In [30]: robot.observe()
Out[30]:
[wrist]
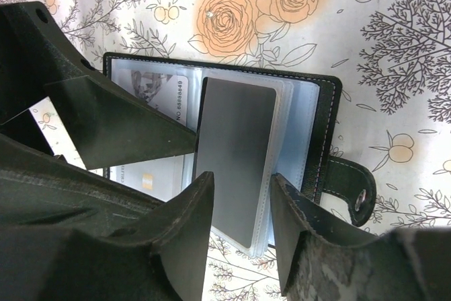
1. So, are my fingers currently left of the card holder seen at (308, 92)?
yep
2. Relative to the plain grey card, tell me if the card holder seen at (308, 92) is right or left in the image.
right
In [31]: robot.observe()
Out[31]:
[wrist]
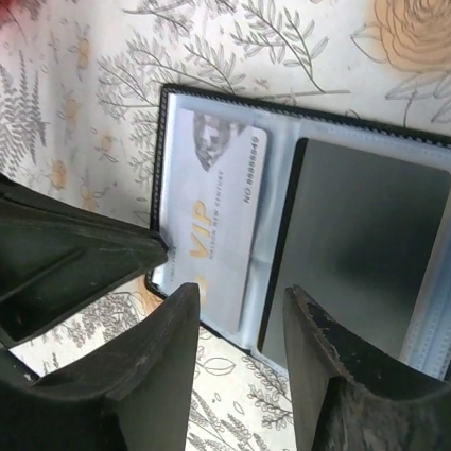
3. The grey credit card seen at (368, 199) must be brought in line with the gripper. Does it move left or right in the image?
left
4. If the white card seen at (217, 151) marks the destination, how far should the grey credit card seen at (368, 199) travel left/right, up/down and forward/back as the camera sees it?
0.050m to the left / 0.022m up / 0.039m forward
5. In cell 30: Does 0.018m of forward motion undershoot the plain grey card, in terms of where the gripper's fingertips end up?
yep
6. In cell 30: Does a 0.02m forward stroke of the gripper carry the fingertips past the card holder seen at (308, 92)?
nope
